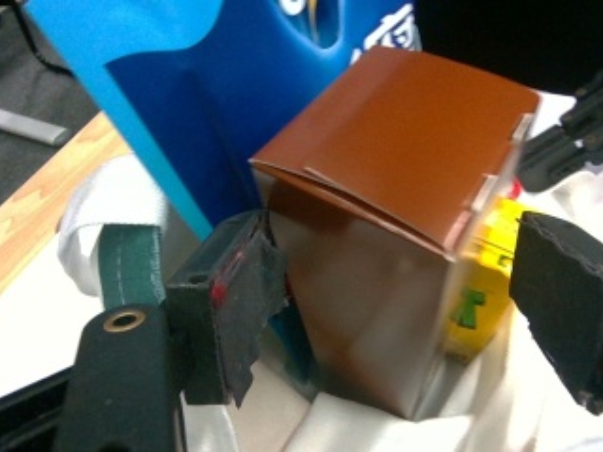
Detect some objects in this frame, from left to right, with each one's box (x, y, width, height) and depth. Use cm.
blue bag: [28, 0, 390, 237]; 9.5 cm
brown cardboard box: [251, 47, 288, 371]; 9.5 cm
yellow box: [447, 198, 79, 164]; 18.0 cm

